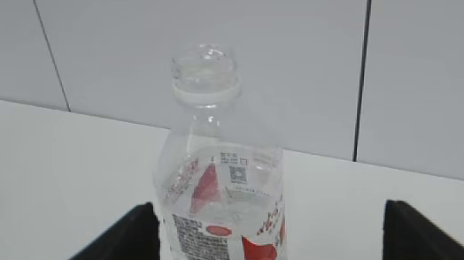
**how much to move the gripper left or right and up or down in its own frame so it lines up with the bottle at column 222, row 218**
left: 2.1 cm, down: 5.1 cm

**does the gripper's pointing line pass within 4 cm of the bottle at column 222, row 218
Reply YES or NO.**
NO

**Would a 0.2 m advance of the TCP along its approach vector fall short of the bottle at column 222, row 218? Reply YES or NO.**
NO

